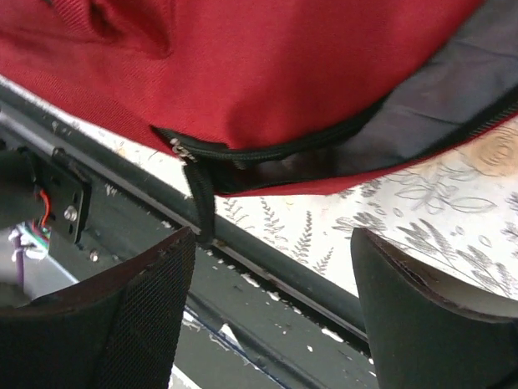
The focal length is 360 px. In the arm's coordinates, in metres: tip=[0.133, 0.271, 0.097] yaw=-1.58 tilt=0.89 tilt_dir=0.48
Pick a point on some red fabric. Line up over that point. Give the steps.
Red fabric: pixel (241, 67)
Where the gripper would land: (349, 205)
Error right in the image ≈ -0.013 m
Error up in the image ≈ 0.069 m
Image right, in the arm's axes = (cos(yaw), sin(yaw)) = (cos(-1.58), sin(-1.58)) = (-0.009, -1.000)
Image up, in the arm's axes = (-sin(yaw), cos(yaw)) = (1.000, -0.009)
Move = error right × image right + error up × image up = -0.013 × (-0.009, -1.000) + 0.069 × (1.000, -0.009) = (0.069, 0.012) m
New position = tip + move = (0.133, 0.271) + (0.069, 0.012) = (0.202, 0.283) m
Distance to move = √(0.069² + 0.012²) = 0.070 m
Lined up to begin with (within 0.02 m)? 0.070 ≥ 0.02, so no
